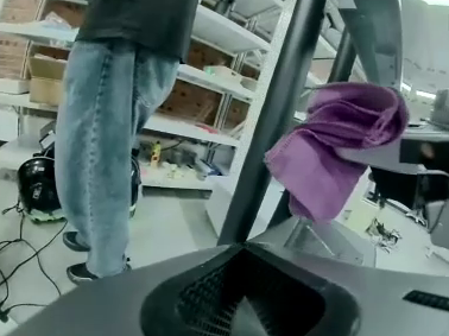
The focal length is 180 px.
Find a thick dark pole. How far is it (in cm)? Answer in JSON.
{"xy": [292, 64], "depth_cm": 22.2}
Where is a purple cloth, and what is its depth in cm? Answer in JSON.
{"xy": [348, 115], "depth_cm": 13.8}
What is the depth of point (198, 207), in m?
1.436
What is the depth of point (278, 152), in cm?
15.7
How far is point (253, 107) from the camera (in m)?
1.439
